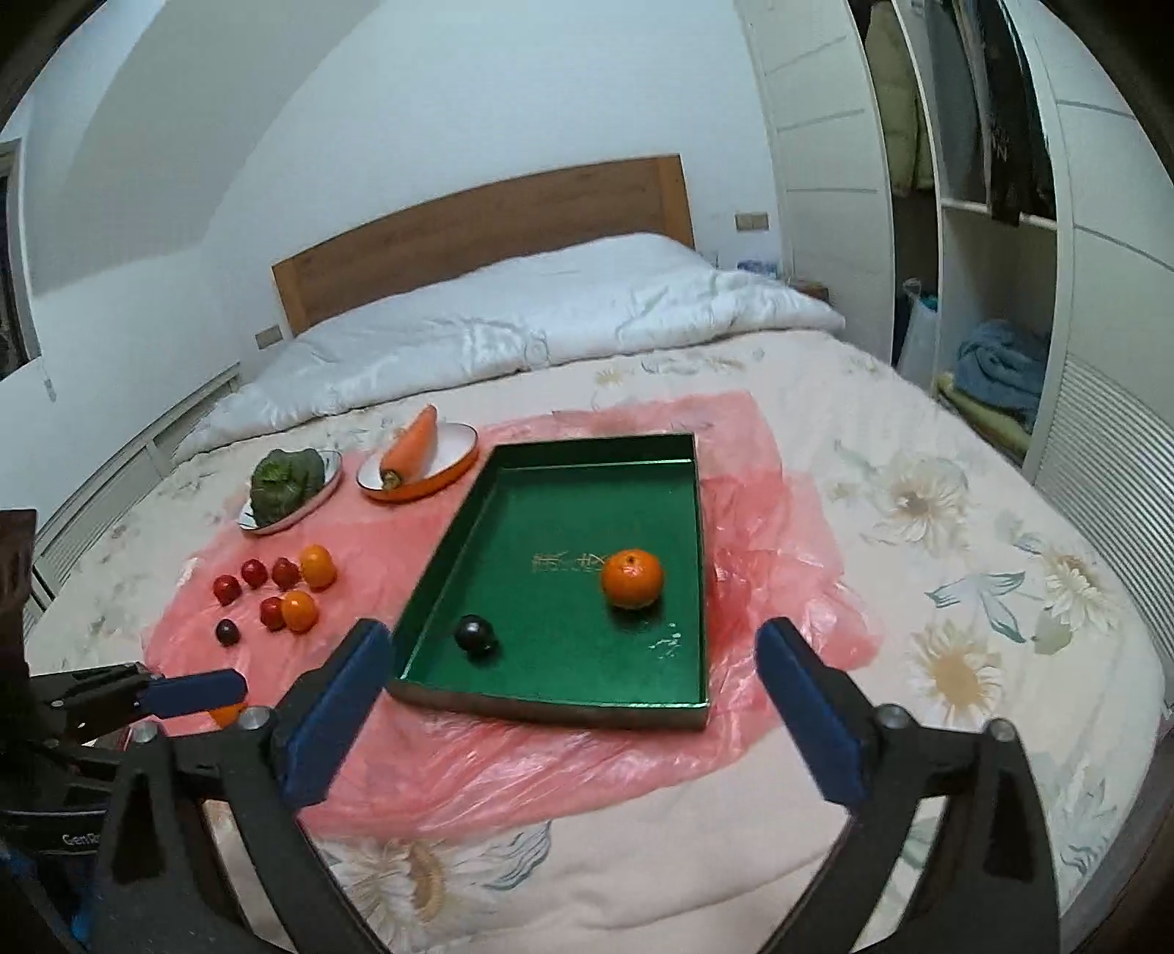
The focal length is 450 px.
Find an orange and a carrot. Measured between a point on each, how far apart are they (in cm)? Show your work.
Orange: pixel (633, 577), depth ≈ 30.5 cm
Carrot: pixel (409, 455), depth ≈ 53.6 cm
Gap in the image plane ≈ 26.6 cm
Depth gap = 53.6 - 30.5 = 23.1 cm
Straight-line distance = √(gap in the image plane² + depth gap²) = √(26.6² + 23.1²) = 35.2 cm
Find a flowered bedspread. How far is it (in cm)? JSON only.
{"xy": [637, 862], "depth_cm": 17.5}
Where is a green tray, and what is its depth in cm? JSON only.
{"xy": [519, 558], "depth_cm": 39.3}
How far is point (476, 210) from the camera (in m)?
1.55
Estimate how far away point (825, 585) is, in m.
0.26
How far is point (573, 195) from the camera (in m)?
1.53
